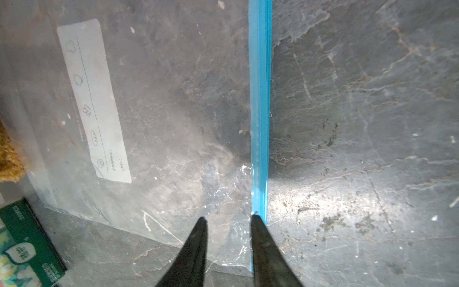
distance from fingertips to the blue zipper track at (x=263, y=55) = 3.9 inches
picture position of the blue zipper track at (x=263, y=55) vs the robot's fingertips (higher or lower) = higher
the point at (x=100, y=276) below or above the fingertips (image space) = below
